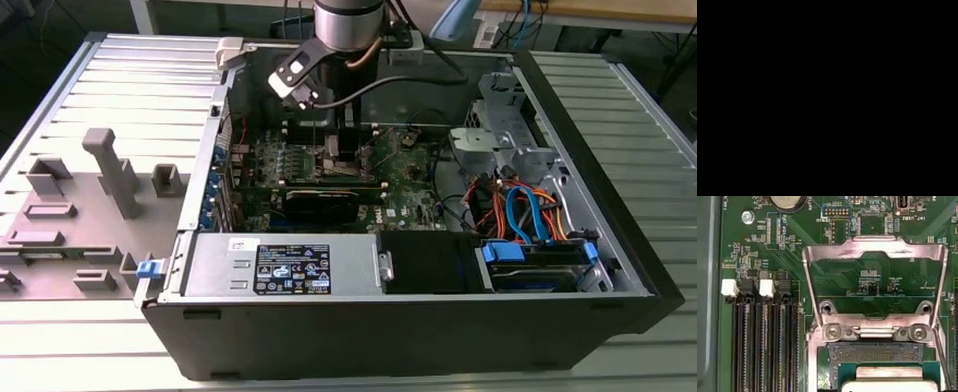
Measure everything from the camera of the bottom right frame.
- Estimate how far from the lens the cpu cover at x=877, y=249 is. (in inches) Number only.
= 7.7
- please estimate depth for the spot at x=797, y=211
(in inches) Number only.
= 8.0
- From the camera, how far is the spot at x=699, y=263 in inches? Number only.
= 7.7
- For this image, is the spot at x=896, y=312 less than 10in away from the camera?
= Yep.
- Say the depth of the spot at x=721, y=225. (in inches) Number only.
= 8.3
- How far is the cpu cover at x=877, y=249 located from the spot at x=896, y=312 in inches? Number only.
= 1.5
